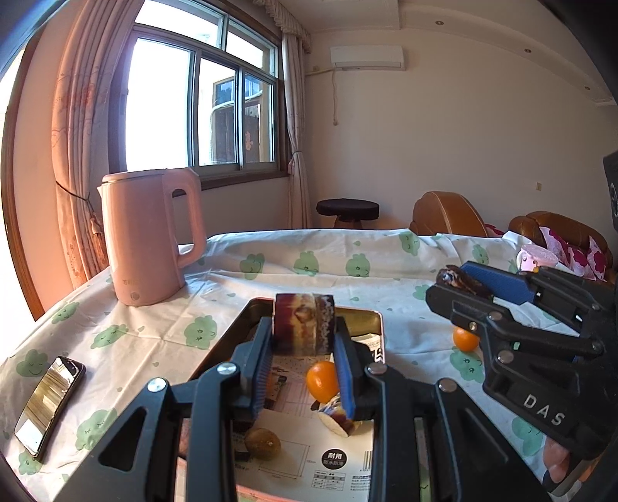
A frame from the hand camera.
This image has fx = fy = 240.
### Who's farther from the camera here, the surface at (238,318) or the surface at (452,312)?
Looks like the surface at (238,318).

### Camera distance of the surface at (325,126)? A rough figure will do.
I'd estimate 2.3 metres.

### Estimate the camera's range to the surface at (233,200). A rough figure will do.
The camera is 1.6 metres from the surface at (233,200).

